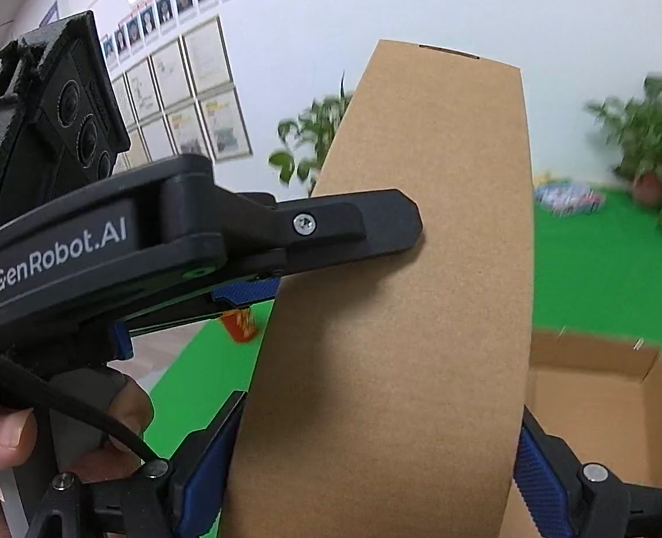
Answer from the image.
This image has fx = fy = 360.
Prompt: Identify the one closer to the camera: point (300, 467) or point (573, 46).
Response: Point (300, 467).

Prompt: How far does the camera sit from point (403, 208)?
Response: 10 cm.

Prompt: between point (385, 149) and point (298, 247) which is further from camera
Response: Point (385, 149).

